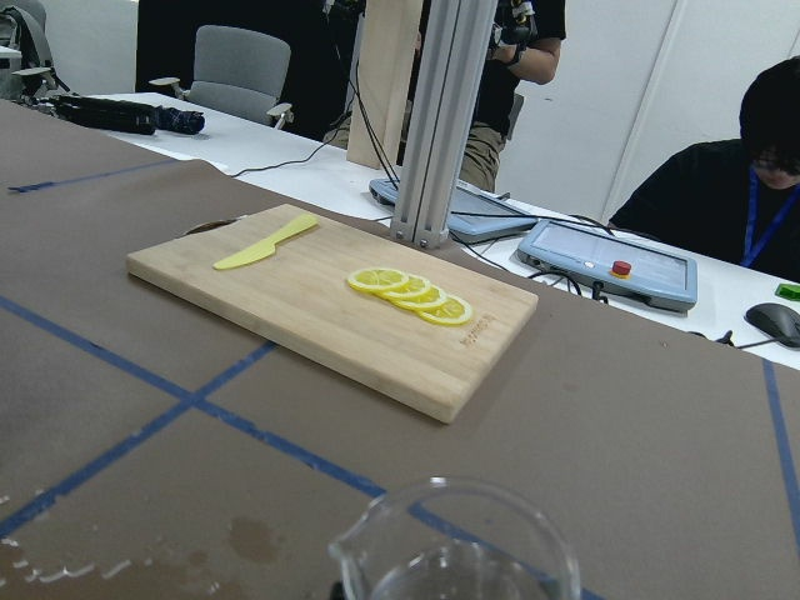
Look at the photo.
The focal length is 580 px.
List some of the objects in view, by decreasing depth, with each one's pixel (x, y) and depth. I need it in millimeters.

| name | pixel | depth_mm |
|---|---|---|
| gray office chair | [238, 71] | 2655 |
| aluminum profile post | [455, 48] | 601 |
| yellow knife | [265, 248] | 580 |
| yellow lemon slice | [375, 280] | 552 |
| yellow lemon slice | [416, 286] | 546 |
| yellow lemon slice | [435, 296] | 538 |
| yellow lemon slice | [455, 310] | 533 |
| wooden cutting board | [298, 298] | 508 |

